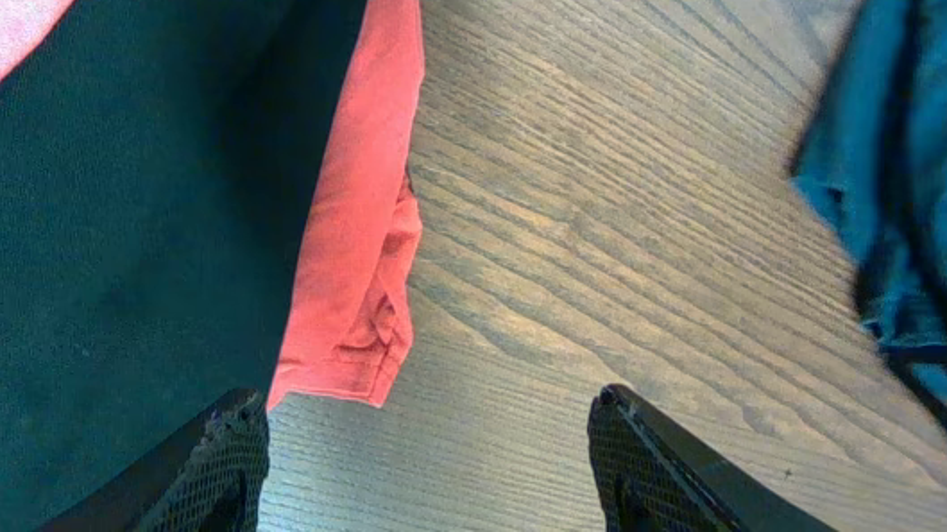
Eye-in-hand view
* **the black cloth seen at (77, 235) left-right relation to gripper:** Left
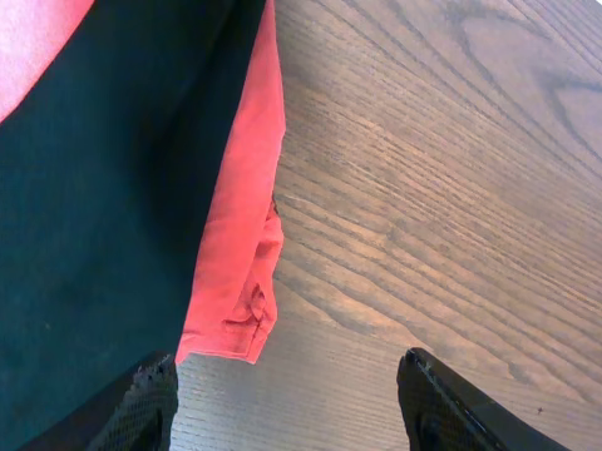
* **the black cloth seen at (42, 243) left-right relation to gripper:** Left
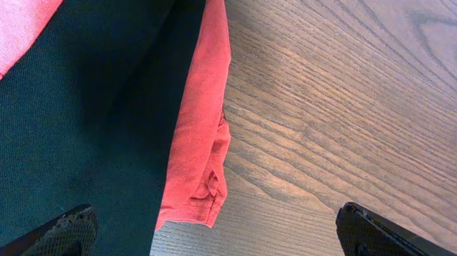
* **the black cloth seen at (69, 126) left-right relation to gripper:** Left
